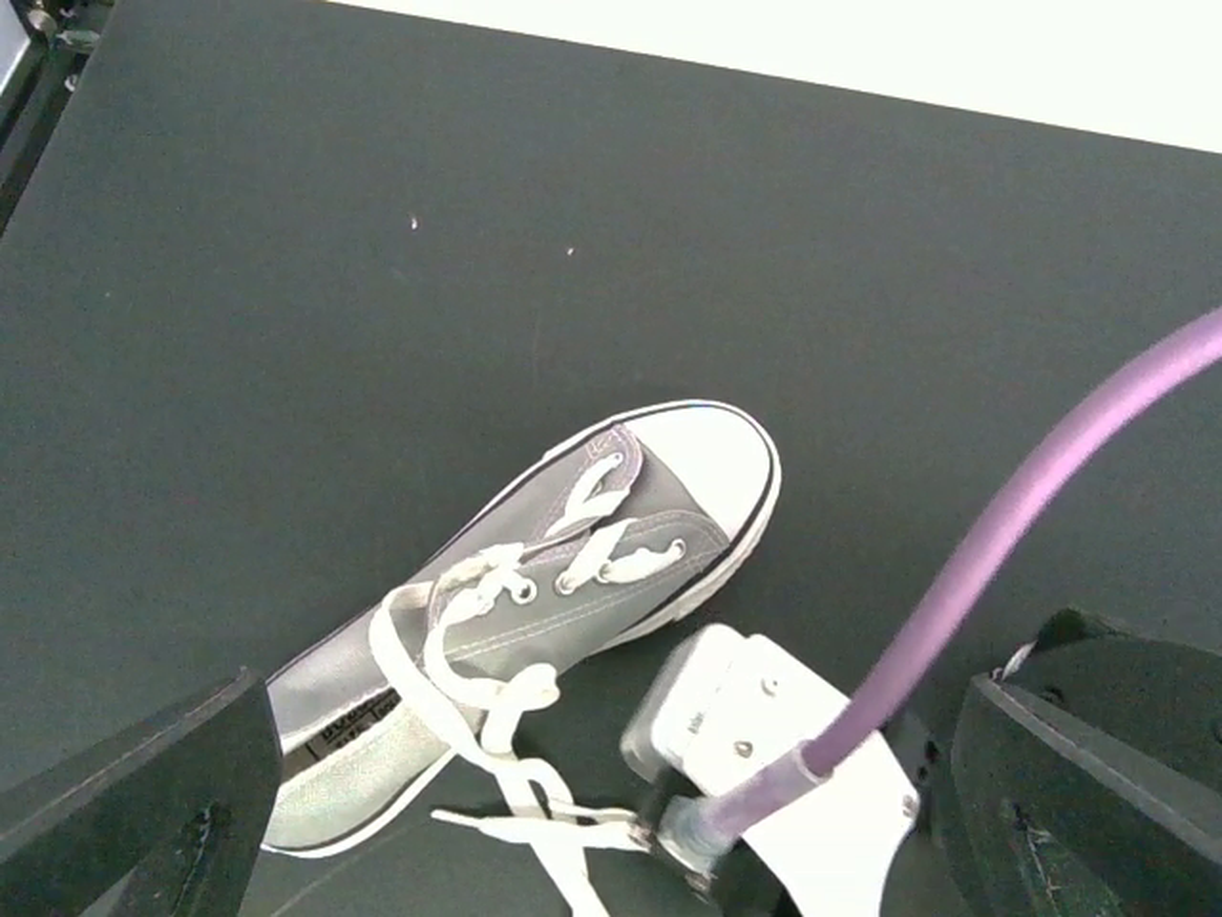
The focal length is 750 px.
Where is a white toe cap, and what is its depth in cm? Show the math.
Pixel: (711, 444)
Endpoints: (676, 408), (761, 502)
Size in the image = √((761 - 676)² + (502 - 408)²) = 127 px
Actual size ≈ 5.5 cm
Depth = focal length · actual size / size in the image = 750 · 5.5 / 127 = 32.5 cm
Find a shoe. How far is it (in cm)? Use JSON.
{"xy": [631, 524], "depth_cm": 28.8}
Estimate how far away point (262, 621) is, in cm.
30.0
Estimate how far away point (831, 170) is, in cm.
48.9
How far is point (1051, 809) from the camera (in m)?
0.075
